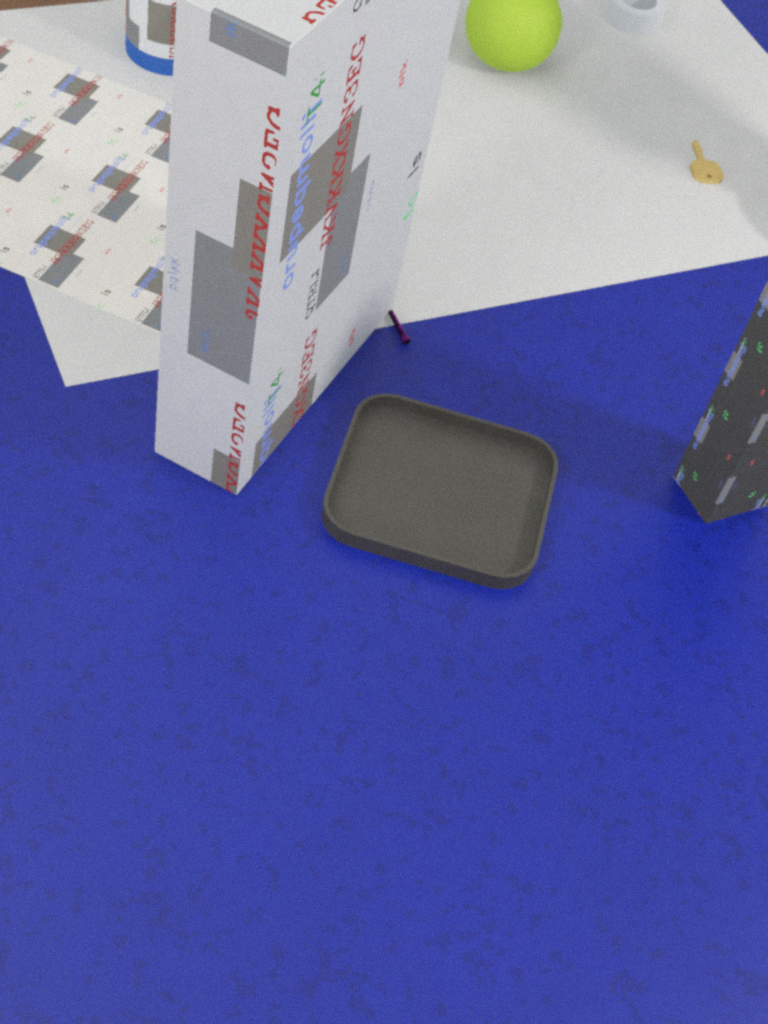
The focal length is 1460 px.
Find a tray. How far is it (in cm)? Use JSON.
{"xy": [441, 491], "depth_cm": 87.2}
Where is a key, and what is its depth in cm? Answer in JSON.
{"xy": [705, 167], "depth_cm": 111.1}
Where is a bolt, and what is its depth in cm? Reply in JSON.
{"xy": [399, 328], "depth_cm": 95.0}
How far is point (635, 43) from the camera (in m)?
1.207
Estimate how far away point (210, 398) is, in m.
0.800
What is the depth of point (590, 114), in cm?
113.6
